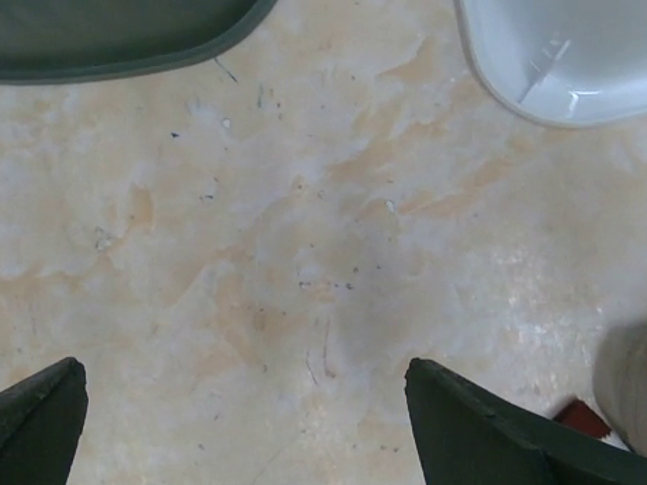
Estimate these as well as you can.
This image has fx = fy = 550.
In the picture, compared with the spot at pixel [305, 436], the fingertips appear higher.
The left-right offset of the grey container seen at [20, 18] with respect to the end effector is 10.0 centimeters to the left.
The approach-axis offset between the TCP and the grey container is 16.3 centimeters.
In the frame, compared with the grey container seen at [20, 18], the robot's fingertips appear lower.
